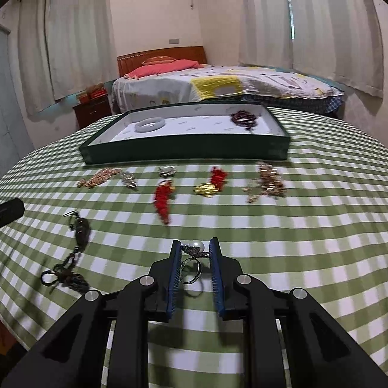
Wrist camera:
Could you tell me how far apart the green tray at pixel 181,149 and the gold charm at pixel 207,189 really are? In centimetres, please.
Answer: ~8.2 centimetres
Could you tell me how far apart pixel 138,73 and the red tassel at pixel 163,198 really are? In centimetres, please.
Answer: ~222.5 centimetres
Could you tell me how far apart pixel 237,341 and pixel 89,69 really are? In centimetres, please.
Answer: ~271.4 centimetres
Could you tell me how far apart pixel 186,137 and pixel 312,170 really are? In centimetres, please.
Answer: ~17.5 centimetres
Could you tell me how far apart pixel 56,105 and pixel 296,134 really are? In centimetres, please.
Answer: ~271.3 centimetres
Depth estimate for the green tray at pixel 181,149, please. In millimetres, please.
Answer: ~243 millimetres
